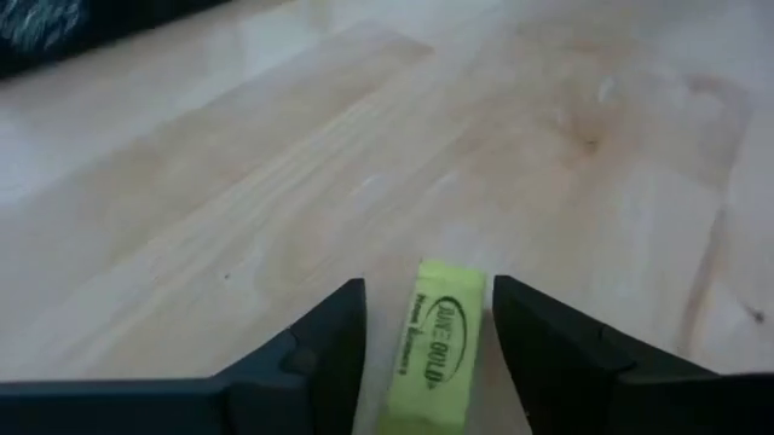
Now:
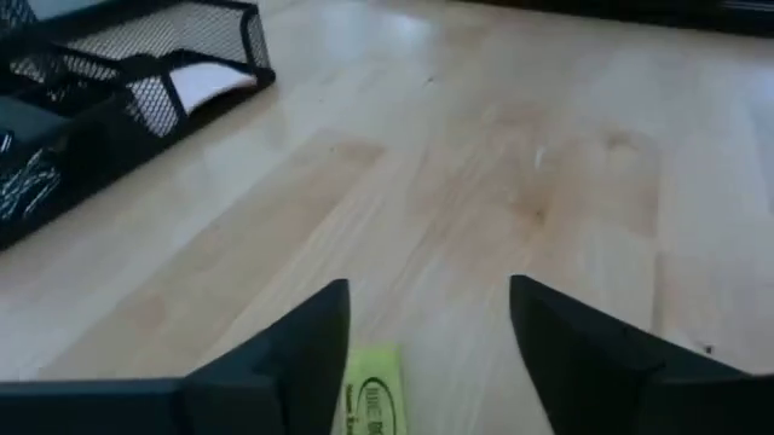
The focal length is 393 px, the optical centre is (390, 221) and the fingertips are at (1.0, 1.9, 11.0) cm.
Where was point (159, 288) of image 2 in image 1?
[160, 143]
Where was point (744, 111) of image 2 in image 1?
out of view
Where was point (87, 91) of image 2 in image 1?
out of view
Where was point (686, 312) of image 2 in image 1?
[741, 274]
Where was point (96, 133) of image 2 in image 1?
out of view
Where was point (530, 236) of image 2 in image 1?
[575, 164]
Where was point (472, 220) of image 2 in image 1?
[511, 137]
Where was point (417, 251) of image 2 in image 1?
[440, 158]
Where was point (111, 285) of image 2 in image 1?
[114, 131]
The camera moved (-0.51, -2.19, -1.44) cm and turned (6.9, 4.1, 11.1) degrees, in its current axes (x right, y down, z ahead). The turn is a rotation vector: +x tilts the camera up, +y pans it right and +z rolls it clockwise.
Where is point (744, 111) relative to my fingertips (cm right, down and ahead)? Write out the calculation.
In image 1: out of view, so can't triangulate
Depth ≈ 23.3 cm
Right of the camera ≈ 21.3 cm
Down from the camera ≈ -6.6 cm
Offset = (right, down, depth) - fingertips = (21.3, -6.6, 23.3) - (1.0, 1.9, 11.0) = (20.3, -8.5, 12.3) cm
If I closed now, would that point be between the fingertips? no
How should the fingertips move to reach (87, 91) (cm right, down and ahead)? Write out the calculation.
In image 1: out of view, so can't triangulate
Depth ≈ 21.1 cm
Right of the camera ≈ -16.5 cm
Down from the camera ≈ -7.1 cm
Offset = (right, down, depth) - fingertips = (-16.5, -7.1, 21.1) - (1.0, 1.9, 11.0) = (-17.5, -9.0, 10.1) cm
If I closed now, would that point be between the fingertips? no
